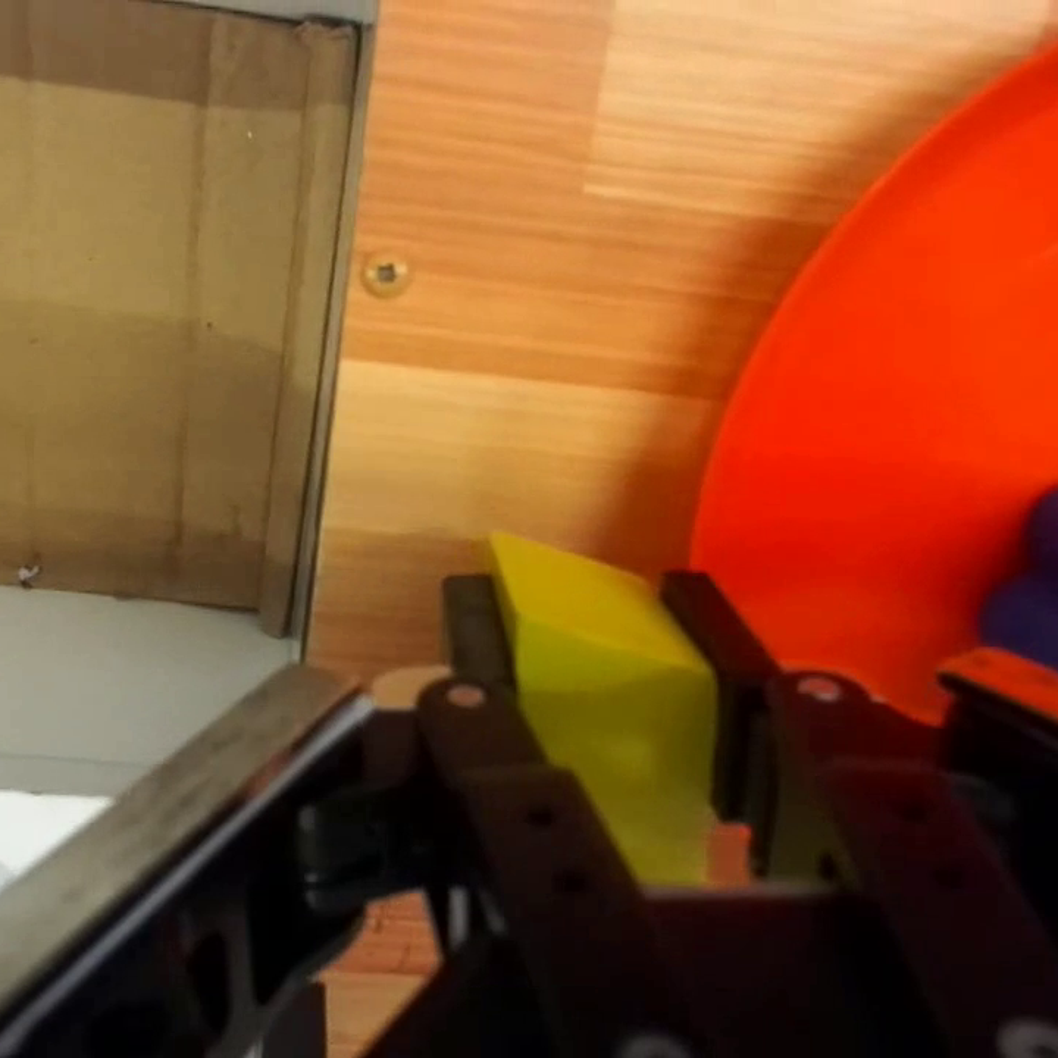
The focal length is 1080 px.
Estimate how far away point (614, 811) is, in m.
0.15
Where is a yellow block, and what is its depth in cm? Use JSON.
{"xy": [616, 707], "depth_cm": 14.7}
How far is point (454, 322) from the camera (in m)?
0.18
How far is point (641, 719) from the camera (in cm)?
14.7
